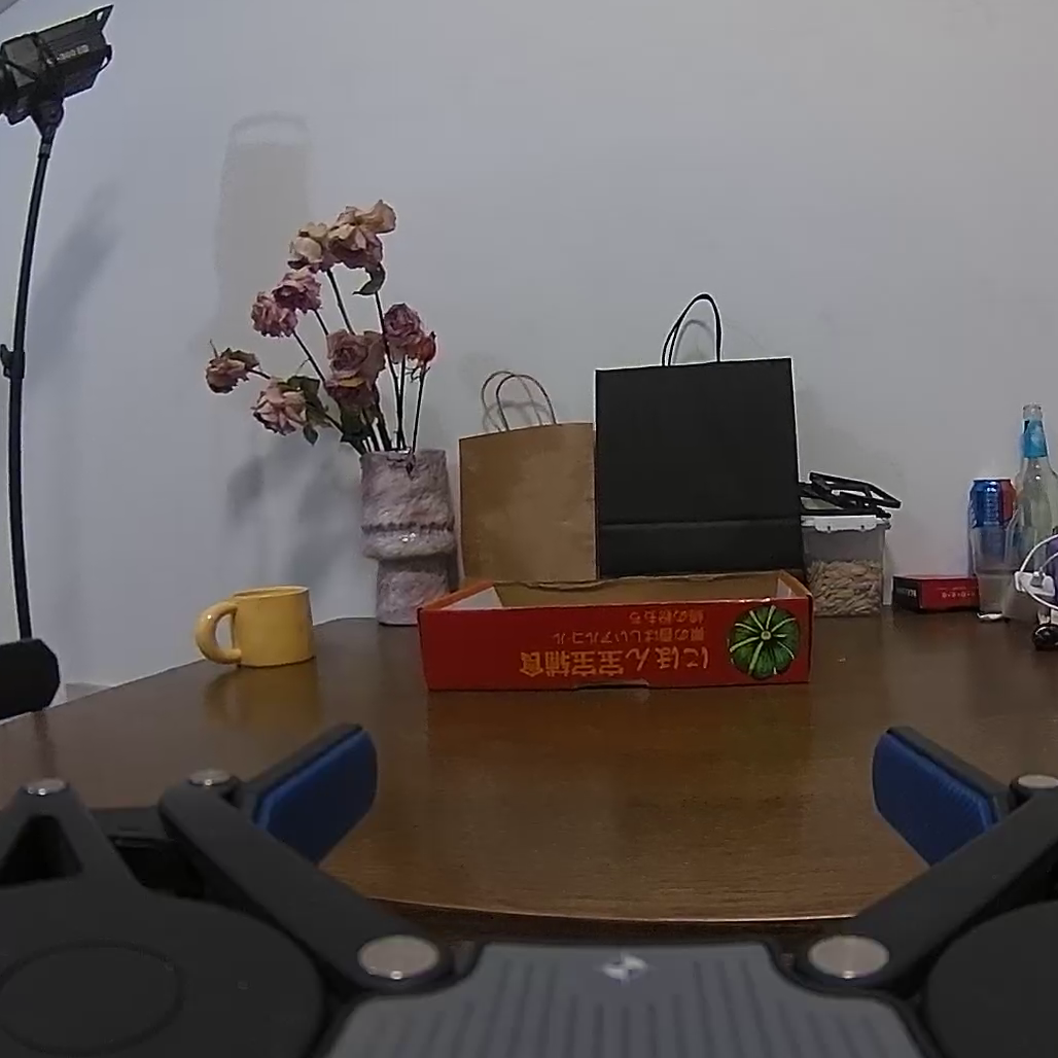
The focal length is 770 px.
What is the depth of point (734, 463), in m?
0.927
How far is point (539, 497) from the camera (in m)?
1.019
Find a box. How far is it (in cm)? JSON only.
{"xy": [651, 628], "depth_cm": 60.7}
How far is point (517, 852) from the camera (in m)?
0.326
